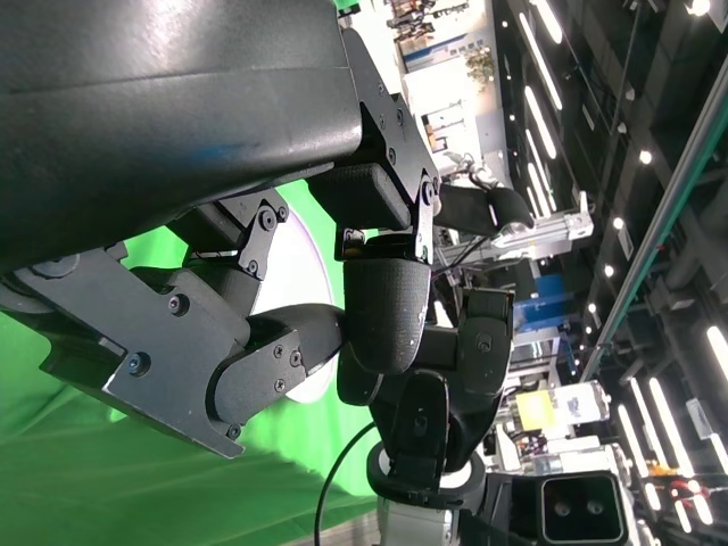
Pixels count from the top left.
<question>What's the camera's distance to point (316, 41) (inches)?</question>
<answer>~3.1 in</answer>
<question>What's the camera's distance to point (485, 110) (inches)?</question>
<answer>~193.5 in</answer>
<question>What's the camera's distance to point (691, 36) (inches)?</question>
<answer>~116.0 in</answer>
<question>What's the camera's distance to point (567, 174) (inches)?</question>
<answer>~203.8 in</answer>
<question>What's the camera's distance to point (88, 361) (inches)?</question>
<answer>~2.9 in</answer>
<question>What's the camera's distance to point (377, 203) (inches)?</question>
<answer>~4.5 in</answer>
